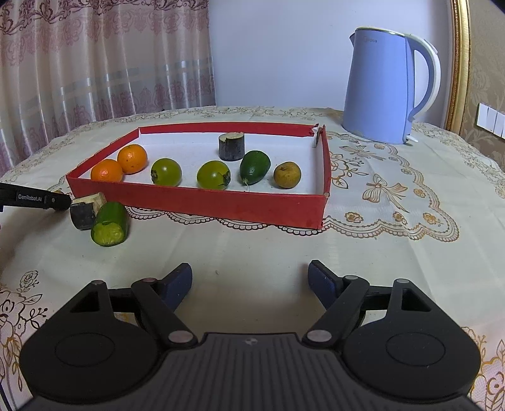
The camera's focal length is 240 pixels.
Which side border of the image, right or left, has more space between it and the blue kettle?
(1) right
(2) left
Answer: 2
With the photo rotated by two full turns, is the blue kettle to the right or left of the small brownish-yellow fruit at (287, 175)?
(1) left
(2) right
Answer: 2
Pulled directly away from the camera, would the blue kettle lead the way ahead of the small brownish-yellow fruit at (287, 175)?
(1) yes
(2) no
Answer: 1
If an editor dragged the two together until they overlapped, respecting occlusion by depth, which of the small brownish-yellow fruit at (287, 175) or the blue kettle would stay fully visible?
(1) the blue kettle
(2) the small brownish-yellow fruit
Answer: 2
